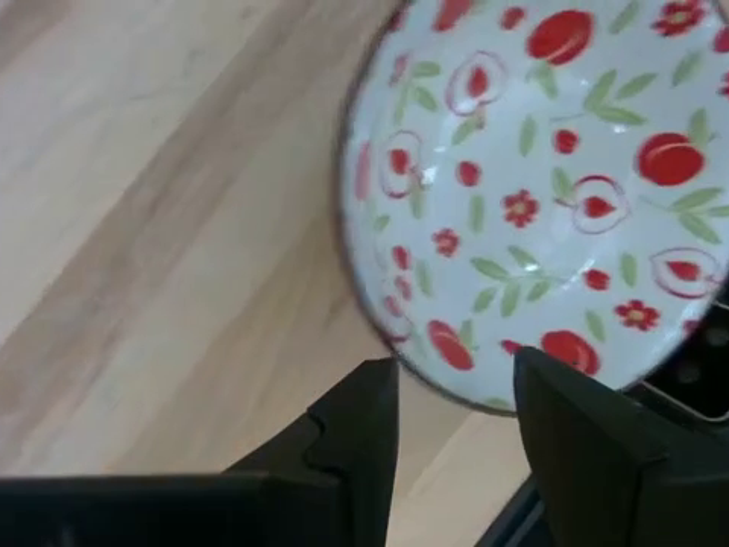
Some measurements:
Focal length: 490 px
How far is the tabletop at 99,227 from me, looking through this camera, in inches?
5.9
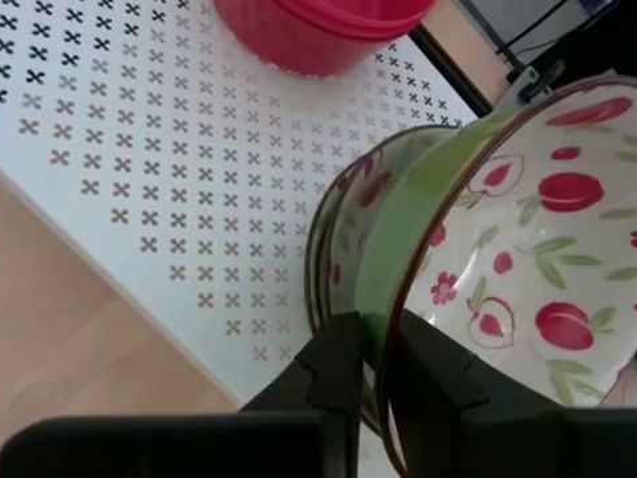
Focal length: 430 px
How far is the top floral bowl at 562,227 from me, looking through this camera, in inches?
5.8
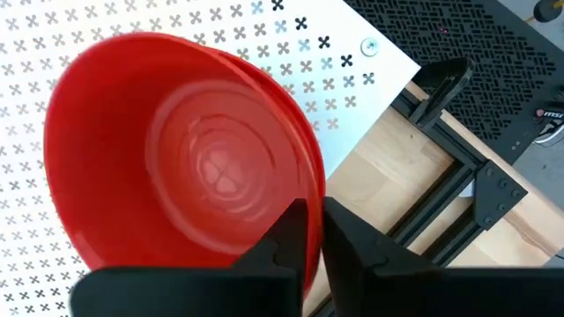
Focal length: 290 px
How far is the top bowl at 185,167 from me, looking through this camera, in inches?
5.3
